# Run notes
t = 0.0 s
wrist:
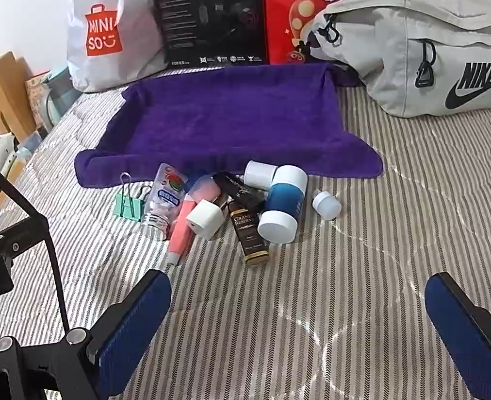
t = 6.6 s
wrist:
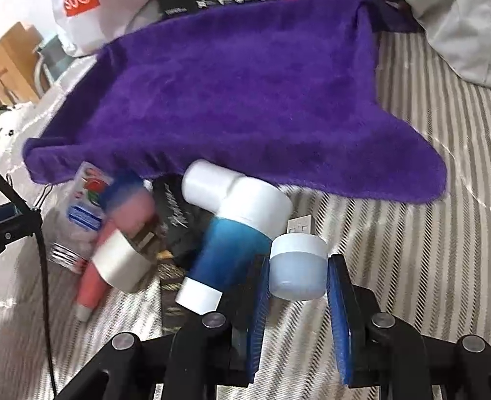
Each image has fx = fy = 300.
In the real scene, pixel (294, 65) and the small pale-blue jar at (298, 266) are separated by 204 mm, point to point.
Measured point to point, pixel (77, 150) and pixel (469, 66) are 340 mm apart.
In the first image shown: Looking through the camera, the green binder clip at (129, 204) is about 337 mm away.
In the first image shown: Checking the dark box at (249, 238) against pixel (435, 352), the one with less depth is pixel (435, 352).
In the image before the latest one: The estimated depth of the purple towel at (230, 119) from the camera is 425 mm.
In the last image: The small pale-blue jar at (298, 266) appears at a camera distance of 107 mm.
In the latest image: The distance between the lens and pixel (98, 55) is 356 mm.
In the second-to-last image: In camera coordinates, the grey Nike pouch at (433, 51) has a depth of 285 mm.
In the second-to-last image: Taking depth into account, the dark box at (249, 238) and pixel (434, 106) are 318 mm apart.
